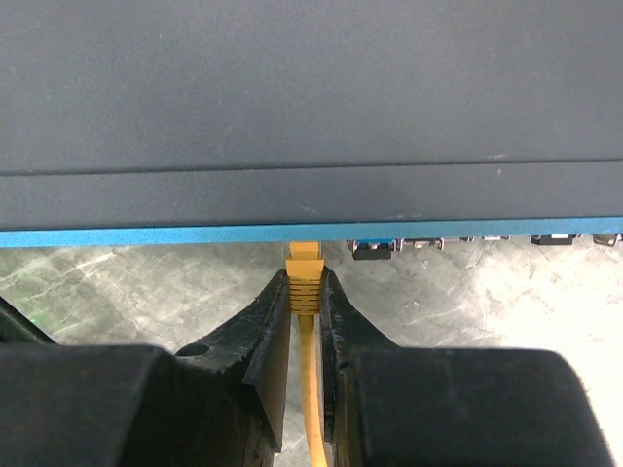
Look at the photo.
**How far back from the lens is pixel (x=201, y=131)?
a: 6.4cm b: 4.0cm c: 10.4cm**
c

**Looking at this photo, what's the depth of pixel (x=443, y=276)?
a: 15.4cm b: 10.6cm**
a

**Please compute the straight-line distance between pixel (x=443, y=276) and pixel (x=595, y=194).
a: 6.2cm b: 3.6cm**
a

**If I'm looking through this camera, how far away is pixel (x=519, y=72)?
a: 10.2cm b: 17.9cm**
a

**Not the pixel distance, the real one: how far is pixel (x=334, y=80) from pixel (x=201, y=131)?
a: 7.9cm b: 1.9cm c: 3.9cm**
c

